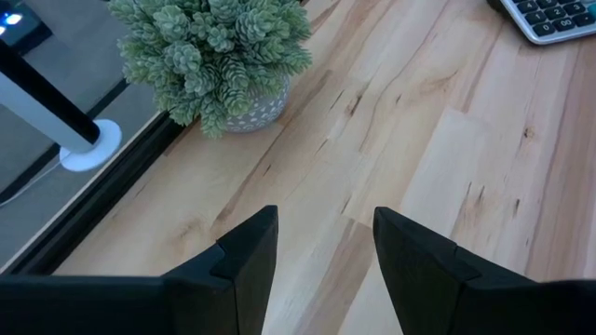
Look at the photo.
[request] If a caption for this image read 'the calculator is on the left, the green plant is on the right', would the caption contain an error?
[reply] Yes.
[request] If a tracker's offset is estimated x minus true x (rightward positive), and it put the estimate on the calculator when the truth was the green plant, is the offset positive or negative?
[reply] Positive.
